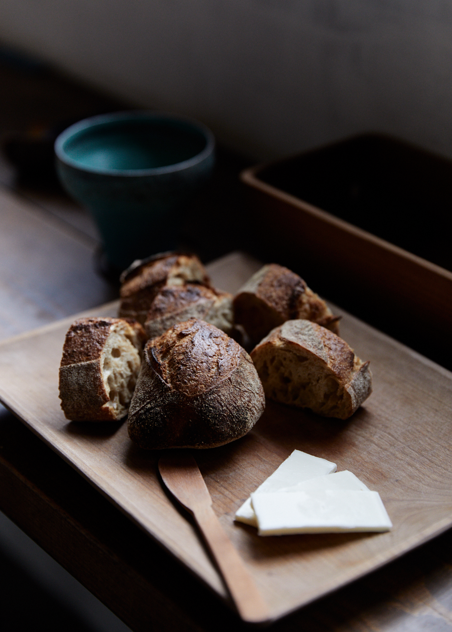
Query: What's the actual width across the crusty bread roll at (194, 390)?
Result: ~8.3 centimetres
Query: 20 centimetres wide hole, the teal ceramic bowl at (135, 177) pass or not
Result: yes
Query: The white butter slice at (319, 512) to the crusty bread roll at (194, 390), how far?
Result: ~10.0 centimetres
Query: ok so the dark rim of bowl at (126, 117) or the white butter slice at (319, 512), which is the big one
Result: the dark rim of bowl
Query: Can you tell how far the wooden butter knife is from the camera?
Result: ~50.1 centimetres
